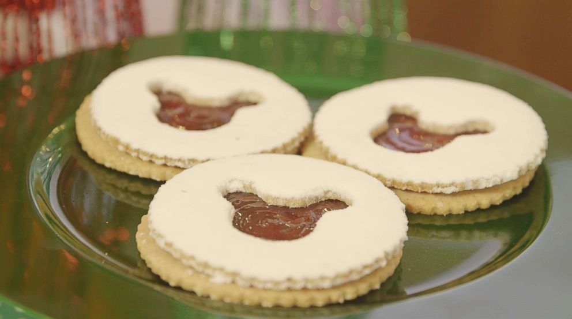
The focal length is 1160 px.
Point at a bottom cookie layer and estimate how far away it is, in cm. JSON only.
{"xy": [251, 294], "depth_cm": 31.5}
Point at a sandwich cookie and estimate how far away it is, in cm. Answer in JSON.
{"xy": [274, 230], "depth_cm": 33.7}
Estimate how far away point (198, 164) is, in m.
0.37
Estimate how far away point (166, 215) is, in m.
0.34
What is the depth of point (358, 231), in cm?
33.3
